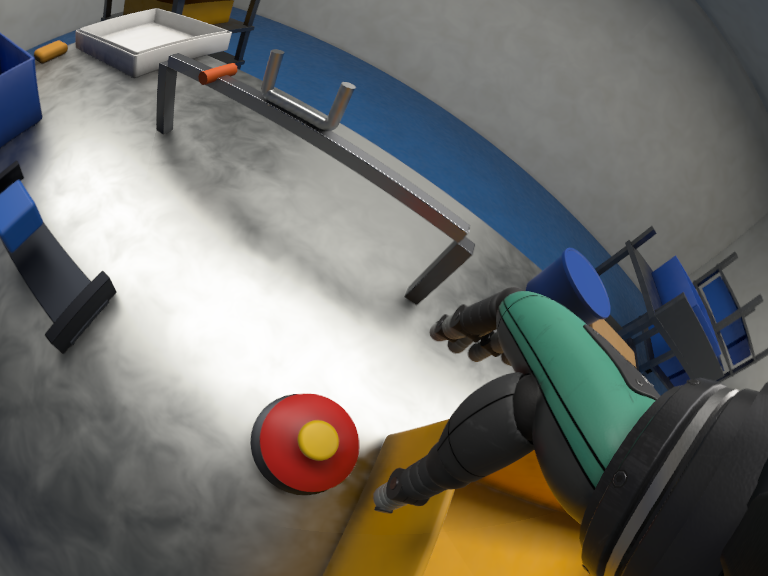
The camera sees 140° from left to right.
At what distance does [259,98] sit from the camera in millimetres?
314

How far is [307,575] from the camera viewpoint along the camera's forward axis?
21.4 cm

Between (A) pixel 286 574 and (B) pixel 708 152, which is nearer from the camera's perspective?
(A) pixel 286 574

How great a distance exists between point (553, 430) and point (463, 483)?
0.175ft

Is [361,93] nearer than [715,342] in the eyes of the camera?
No

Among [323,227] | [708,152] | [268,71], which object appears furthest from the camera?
[708,152]

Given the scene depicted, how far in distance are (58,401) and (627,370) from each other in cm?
42.6

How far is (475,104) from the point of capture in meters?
3.43

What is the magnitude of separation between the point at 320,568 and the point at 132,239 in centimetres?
43.6

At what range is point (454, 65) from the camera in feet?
10.39

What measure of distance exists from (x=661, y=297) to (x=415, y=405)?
6.254ft

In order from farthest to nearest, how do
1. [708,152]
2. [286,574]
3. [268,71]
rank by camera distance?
1. [708,152]
2. [268,71]
3. [286,574]

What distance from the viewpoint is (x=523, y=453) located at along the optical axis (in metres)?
0.09

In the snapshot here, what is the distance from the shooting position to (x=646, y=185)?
3068 millimetres

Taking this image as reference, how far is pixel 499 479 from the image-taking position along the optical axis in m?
0.32

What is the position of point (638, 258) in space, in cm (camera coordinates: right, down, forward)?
(157.0, -18.2, 148.7)

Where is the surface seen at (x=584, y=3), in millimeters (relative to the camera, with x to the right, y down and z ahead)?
(2262, -3210, 1957)

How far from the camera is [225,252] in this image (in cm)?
36.2

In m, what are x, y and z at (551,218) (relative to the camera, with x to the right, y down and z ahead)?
(1.993, -0.827, 3.311)

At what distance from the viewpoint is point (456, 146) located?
304.8cm

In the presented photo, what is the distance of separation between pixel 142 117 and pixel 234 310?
44.4 centimetres

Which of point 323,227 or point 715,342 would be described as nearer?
point 323,227

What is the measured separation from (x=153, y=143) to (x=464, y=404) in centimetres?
57.4
